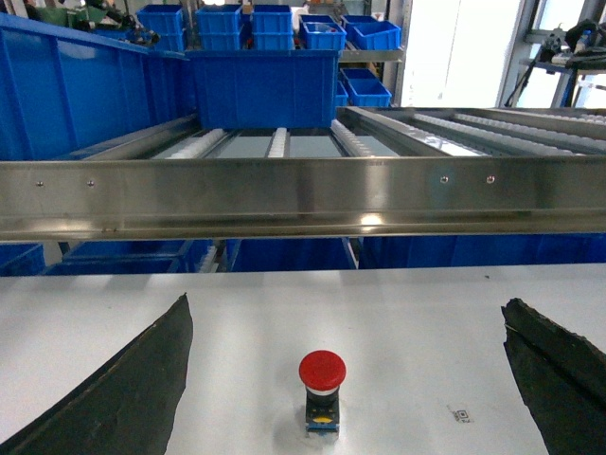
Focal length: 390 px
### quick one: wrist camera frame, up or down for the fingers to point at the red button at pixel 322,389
Direction: down.

